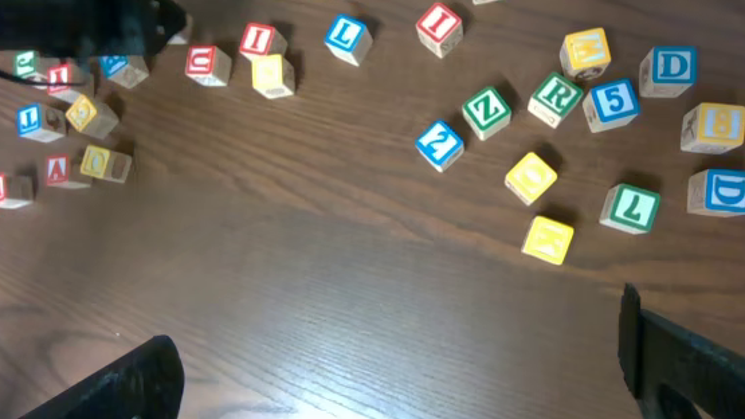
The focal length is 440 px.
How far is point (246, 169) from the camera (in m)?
0.435
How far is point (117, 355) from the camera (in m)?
0.441
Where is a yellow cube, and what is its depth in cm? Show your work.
Position in the image: (549, 234)
Edge pixels: (528, 233), (568, 247)
Size in the image = √((568 − 528)² + (247 − 233)²) = 42 px
Physical size ≈ 3.2 cm
Distance from the camera = focal length × physical size ÷ size in the image = 440 × 3.2 ÷ 42 = 33.5 cm
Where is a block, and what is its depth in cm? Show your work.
Position in the image: (720, 187)
Edge pixels: (719, 216), (723, 169)
Size in the image = √((723 − 719)² + (216 − 169)²) = 47 px
Physical size ≈ 3.5 cm
Distance from the camera = focal length × physical size ÷ size in the image = 440 × 3.5 ÷ 47 = 32.8 cm
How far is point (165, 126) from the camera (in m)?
0.463
